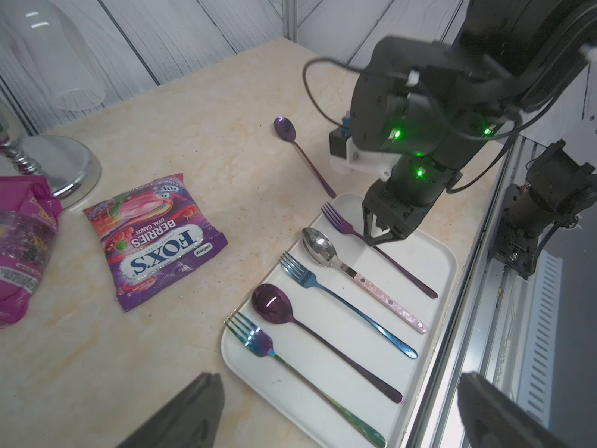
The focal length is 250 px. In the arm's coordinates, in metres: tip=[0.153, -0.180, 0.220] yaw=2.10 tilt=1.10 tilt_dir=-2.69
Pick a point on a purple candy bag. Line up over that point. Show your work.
Purple candy bag: pixel (159, 240)
Spot straight below the gripper: (302, 405)
Offset right in the image ~ -0.183 m
Offset up in the image ~ 0.156 m
Image right, in the arm's axes = (cos(yaw), sin(yaw)) = (cos(2.10), sin(2.10)) = (-0.505, 0.863)
Image up, in the arm's axes = (-sin(yaw), cos(yaw)) = (-0.863, -0.505)
Move = offset right * image right + offset up * image up = -0.183 * (-0.505, 0.863) + 0.156 * (-0.863, -0.505) = (-0.042, -0.237) m
Target = tip + move = (0.153, -0.180) + (-0.042, -0.237) = (0.111, -0.417) m
Length of the move = sqrt((-0.042)**2 + (-0.237)**2) = 0.241 m
Lined up before moving (within 0.02 m)? 0.241 >= 0.02, so no
